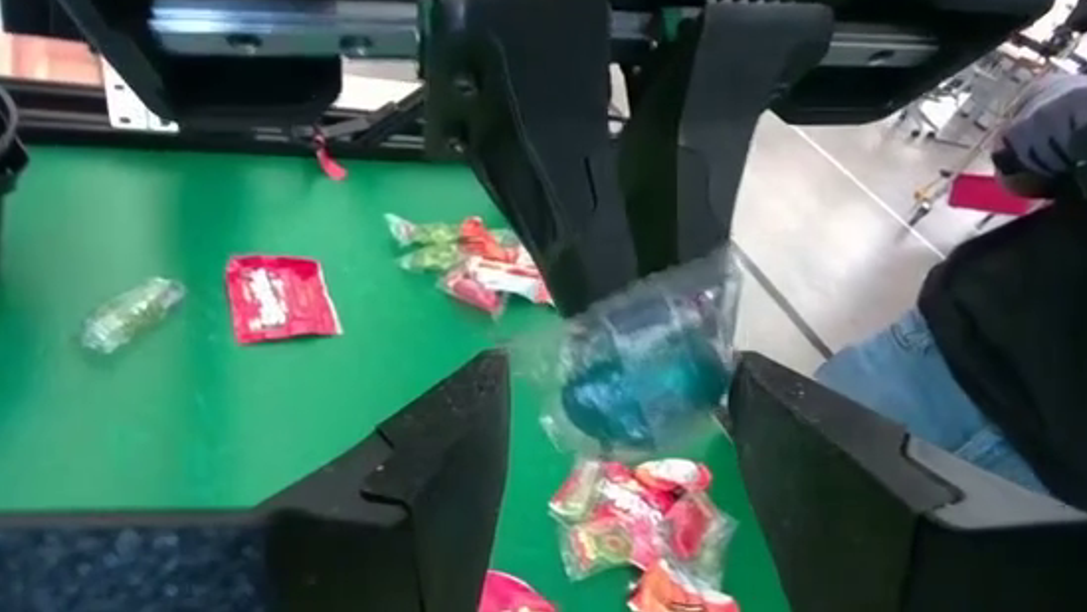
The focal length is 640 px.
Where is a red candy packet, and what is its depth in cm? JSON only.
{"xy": [278, 296], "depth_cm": 49.1}
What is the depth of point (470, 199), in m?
0.704
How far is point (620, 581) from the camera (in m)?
0.432
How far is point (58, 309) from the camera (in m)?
0.418
